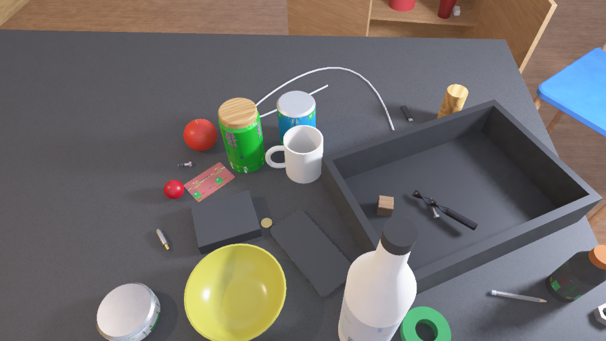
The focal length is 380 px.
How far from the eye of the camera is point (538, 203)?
2.286ft

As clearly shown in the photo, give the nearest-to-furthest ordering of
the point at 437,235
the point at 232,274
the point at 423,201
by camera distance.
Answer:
the point at 232,274
the point at 437,235
the point at 423,201

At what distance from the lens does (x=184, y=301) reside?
1.807 feet

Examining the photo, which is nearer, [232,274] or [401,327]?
[401,327]

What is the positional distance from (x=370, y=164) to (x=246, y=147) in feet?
0.79

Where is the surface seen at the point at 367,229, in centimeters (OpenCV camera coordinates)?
(9.9, 9.1, 58.9)

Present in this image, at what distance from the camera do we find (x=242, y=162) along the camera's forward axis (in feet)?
2.38

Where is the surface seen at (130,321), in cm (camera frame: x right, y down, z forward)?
(-24.8, 21.6, 55.0)

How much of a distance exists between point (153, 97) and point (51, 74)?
0.972 feet

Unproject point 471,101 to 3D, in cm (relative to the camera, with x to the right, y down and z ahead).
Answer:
(38.4, -15.8, 87.4)

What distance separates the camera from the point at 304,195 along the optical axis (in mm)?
721

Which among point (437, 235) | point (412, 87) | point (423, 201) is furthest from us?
point (412, 87)

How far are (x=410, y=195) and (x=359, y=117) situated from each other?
0.742ft

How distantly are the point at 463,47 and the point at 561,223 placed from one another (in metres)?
0.55

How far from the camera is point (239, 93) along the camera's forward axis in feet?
2.97

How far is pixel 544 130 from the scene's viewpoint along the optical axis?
0.81 meters

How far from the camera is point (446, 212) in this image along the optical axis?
2.187 ft

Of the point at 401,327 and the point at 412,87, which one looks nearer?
the point at 401,327

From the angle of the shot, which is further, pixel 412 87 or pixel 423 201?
pixel 412 87

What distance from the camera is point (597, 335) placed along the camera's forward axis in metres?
0.56

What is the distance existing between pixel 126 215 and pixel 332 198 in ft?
1.24

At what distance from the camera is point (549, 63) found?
2126 mm

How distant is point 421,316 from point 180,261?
1.289 feet
